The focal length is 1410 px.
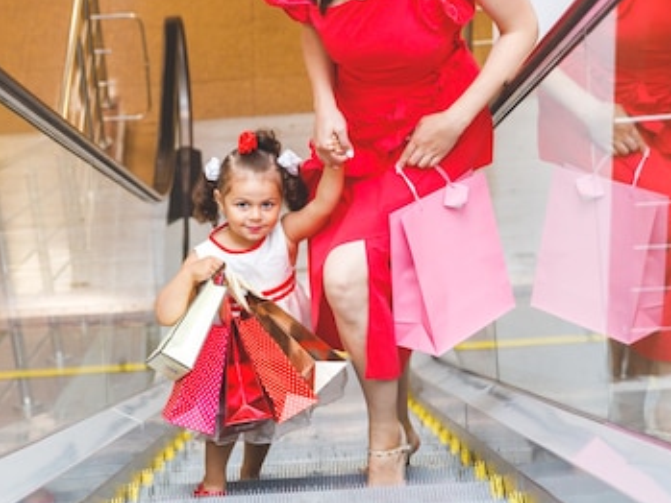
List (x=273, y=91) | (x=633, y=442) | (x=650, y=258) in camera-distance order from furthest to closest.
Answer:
(x=273, y=91)
(x=650, y=258)
(x=633, y=442)

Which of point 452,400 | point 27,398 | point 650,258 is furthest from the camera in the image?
point 452,400

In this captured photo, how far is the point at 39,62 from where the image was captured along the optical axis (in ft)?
30.8

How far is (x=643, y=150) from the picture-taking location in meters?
3.25

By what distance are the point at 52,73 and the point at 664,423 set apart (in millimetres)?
6921

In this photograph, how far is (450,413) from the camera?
4.85 m

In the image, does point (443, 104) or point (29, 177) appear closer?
point (443, 104)

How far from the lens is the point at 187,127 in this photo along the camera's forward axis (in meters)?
7.92

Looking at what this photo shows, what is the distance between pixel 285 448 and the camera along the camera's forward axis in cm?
530

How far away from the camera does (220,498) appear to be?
347 centimetres

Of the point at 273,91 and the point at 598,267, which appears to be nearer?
the point at 598,267

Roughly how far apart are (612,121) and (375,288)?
2.33 ft

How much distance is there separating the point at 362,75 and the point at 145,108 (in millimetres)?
6181

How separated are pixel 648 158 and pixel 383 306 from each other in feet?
2.47

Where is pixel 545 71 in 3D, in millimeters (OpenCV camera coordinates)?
(521, -447, 3500)

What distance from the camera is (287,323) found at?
3.67 meters

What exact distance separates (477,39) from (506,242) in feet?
16.8

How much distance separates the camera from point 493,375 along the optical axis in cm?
495

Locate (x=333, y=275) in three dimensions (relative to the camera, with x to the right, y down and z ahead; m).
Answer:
(0.00, 0.06, 3.49)

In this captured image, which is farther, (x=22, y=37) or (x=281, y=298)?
(x=22, y=37)

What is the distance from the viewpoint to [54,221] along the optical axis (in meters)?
4.91

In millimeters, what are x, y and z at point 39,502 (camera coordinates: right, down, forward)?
(-606, 513, 2879)

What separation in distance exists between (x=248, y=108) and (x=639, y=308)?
607 cm
